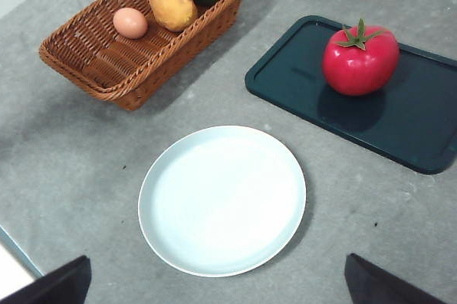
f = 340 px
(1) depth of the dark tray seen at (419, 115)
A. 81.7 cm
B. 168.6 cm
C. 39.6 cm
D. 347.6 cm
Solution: C
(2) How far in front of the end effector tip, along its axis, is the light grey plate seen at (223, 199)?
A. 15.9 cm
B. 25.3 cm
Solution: B
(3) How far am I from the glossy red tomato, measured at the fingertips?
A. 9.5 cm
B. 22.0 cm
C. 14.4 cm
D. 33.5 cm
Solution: D
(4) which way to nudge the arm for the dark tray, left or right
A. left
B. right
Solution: B
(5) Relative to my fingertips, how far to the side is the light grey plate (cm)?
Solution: Right by 0.6 cm
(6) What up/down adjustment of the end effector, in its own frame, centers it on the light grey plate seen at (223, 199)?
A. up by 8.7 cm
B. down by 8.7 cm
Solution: B
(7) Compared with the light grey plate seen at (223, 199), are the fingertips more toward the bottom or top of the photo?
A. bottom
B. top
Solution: A
